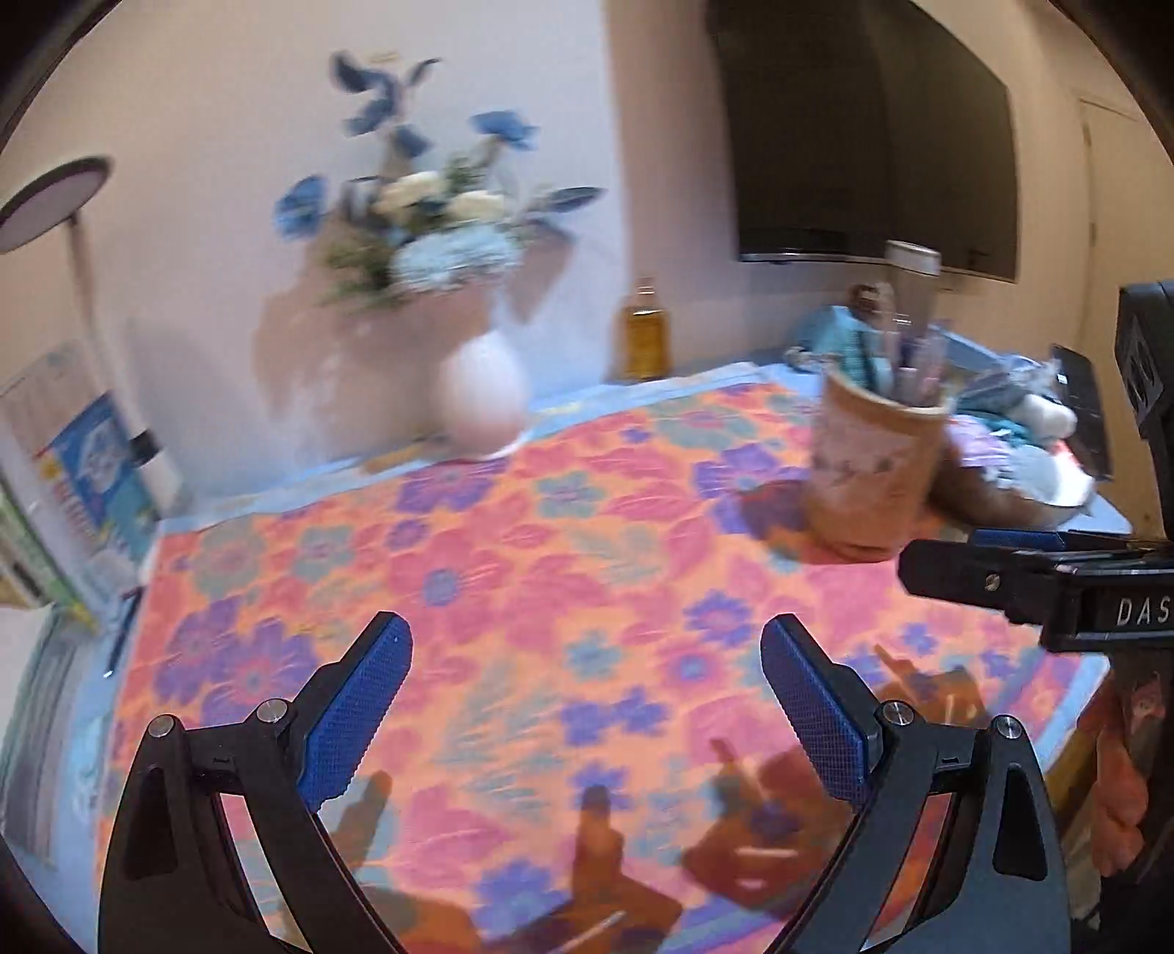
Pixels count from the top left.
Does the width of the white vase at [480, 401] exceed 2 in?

Yep.

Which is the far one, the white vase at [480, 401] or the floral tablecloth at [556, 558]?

The white vase.

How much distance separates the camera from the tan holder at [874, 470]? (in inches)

9 in.

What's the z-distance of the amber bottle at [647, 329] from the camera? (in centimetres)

52 cm.

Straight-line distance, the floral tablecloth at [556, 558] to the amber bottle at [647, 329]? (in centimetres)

33 cm.

